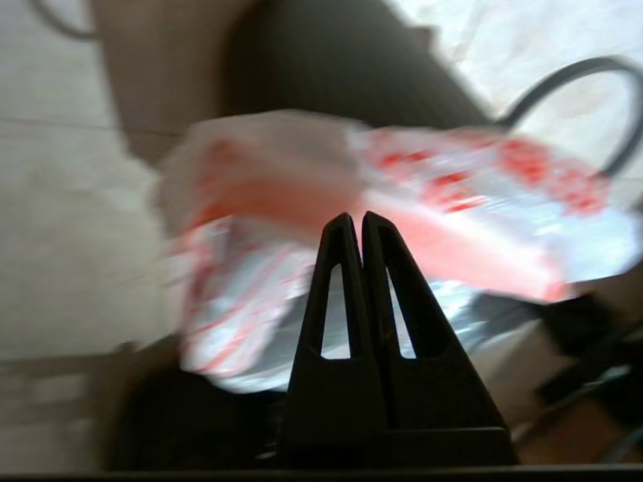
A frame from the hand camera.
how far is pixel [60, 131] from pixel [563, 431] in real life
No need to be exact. Around 1440 mm
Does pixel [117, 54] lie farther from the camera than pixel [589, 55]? No
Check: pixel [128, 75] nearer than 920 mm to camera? Yes
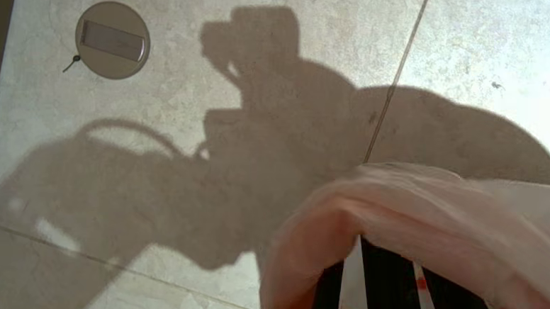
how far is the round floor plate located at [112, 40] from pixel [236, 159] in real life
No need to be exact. Around 138 mm
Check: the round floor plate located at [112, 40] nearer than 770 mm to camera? Yes
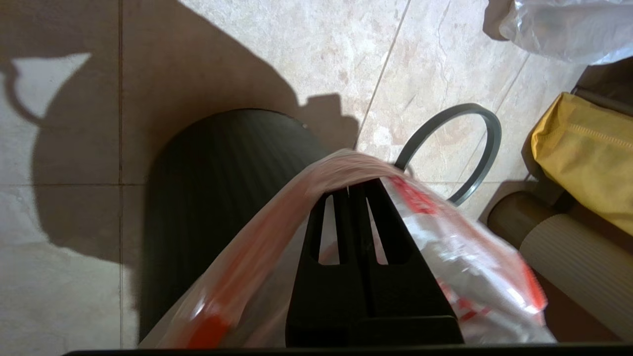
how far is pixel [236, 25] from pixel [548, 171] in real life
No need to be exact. Around 693 mm
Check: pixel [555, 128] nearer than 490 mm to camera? No
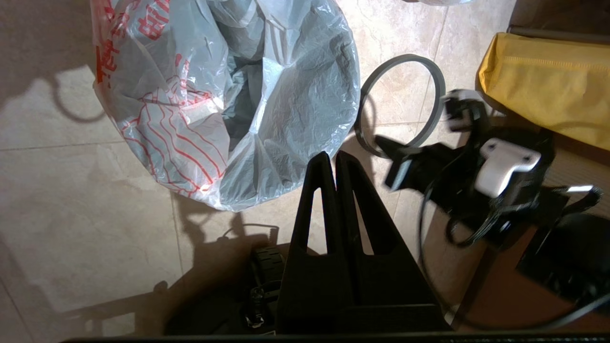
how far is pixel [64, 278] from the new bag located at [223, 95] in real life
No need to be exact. Around 535 mm
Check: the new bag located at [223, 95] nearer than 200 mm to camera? No
